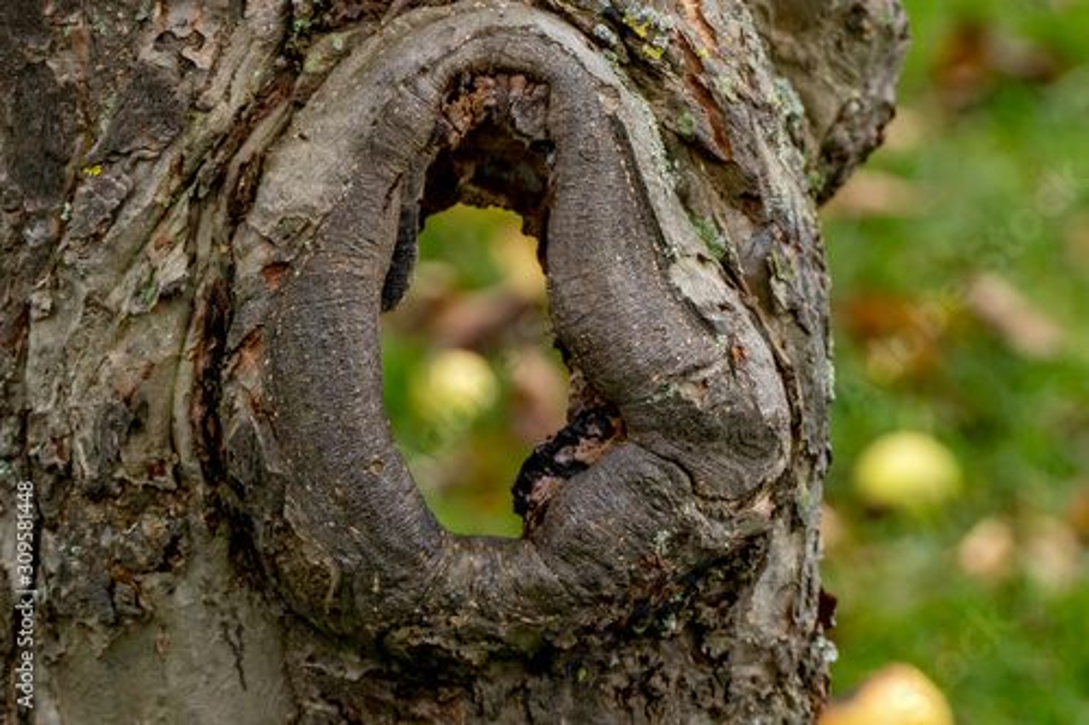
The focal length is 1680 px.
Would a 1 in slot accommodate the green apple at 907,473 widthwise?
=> No
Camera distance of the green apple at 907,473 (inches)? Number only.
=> 45.2
